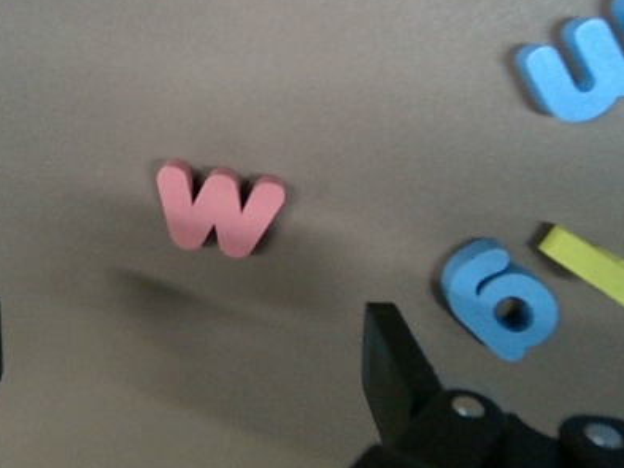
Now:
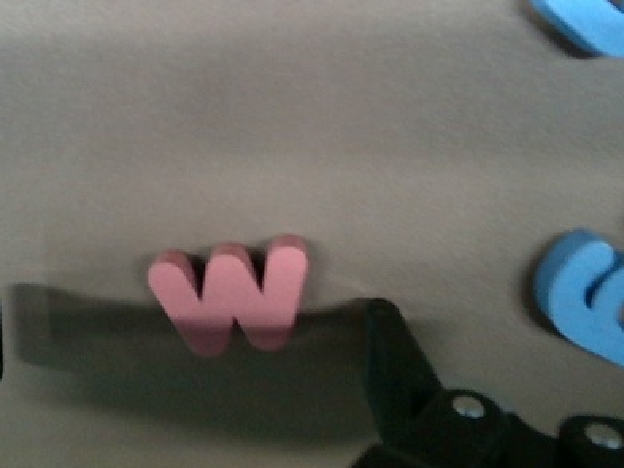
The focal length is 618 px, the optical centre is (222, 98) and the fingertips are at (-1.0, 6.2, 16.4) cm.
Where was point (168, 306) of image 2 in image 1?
[166, 201]
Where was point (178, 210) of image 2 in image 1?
[196, 130]
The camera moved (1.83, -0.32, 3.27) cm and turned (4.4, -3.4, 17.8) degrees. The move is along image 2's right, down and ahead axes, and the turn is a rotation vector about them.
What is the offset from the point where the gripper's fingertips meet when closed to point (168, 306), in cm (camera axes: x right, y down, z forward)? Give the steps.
Match in image 1: (166, 201)
Lens distortion: small
Corrected for the turn = (166, 201) rotated by (-4.4, 3.4, -17.8) degrees = (244, 256)
Disparity in x = 244 - 168 = 76 px
Pixels from centre = 244 - 222 = 22 px
Depth = (focal length × move right - pixels from centre × move ahead) / disparity = (618 × 1.83 - 22 × 3.27) / 76 = (1130.94 - 71.94) / 76 = 1059 / 76 = 13.9 cm
Right of the camera = (x - centre x) × depth / focal length = (168 - 222) × 13.9 / 618 = -1.2 cm
Down from the camera = (y - centre y) × depth / focal length = (306 - 98) × 13.9 / 618 = 4.7 cm
Offset = (right, down, depth) - fingertips = (-1.2, 4.7, 13.9) - (-1.0, 6.2, 16.4) = (-0.2, -1.5, -2.5) cm
Between the fingers? maybe
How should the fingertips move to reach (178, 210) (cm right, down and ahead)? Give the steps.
Match in image 1: (196, 130)
Lens distortion: small
Corrected for the turn = (196, 130) rotated by (-4.4, 3.4, -17.8) degrees = (251, 178)
Disparity in x = 251 - 178 = 73 px
Pixels from centre = 251 - 222 = 29 px
Depth = (focal length × move right - pixels from centre × move ahead) / disparity = (618 × 1.83 - 29 × 3.27) / 73 = (1130.94 - 94.83) / 73 = 1036.11 / 73 = 14.2 cm
Right of the camera = (x - centre x) × depth / focal length = (178 - 222) × 14.2 / 618 = -1.0 cm
Down from the camera = (y - centre y) × depth / focal length = (210 - 98) × 14.2 / 618 = 2.6 cm
Offset = (right, down, depth) - fingertips = (-1.0, 2.6, 14.2) - (-1.0, 6.2, 16.4) = (0.0, -3.6, -2.2) cm
Between the fingers? no
